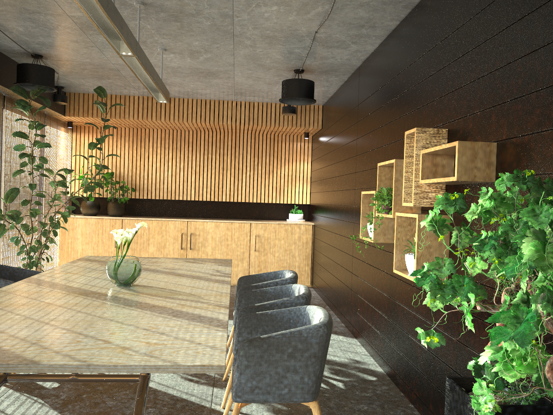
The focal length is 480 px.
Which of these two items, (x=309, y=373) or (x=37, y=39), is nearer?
(x=309, y=373)

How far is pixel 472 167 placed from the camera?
9.42 ft

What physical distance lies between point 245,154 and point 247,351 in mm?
7290

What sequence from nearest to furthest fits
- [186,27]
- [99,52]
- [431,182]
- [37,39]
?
[431,182]
[186,27]
[37,39]
[99,52]

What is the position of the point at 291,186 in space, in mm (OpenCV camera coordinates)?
(317, -456, 10235)

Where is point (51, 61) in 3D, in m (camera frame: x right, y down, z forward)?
(-3.09, -2.00, 6.58)

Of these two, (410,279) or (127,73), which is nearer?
(410,279)

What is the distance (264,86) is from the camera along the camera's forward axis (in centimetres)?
757

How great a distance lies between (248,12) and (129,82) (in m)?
3.67

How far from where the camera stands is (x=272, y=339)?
2971mm

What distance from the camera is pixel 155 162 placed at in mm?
9793

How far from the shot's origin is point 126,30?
146 inches

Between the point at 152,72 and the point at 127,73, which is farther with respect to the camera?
the point at 127,73

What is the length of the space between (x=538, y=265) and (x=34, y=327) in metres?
2.57

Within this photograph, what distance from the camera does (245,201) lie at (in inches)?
400

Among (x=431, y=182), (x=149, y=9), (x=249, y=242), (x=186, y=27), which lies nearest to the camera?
(x=431, y=182)

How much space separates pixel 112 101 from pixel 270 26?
15.2 feet

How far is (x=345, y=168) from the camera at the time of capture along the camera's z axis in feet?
22.5

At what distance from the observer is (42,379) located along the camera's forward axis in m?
2.85

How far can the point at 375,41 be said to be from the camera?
17.5ft

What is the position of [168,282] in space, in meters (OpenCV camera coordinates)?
(-0.98, 0.67, 4.31)

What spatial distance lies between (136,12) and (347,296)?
4.30m

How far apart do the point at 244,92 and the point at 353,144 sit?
2.54 metres
